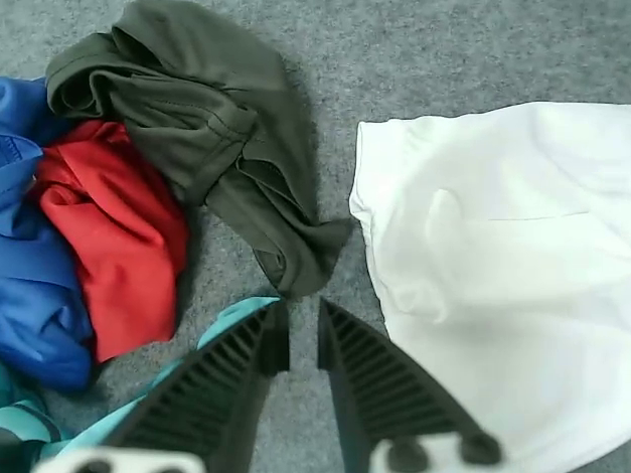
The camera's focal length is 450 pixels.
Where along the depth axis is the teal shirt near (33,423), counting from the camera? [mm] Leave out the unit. 231
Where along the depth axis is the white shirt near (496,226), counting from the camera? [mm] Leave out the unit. 279
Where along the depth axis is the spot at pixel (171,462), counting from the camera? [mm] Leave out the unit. 72
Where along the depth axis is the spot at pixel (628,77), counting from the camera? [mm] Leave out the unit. 302
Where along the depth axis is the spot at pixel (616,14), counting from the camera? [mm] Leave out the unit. 317
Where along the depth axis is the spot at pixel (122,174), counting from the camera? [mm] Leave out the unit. 260
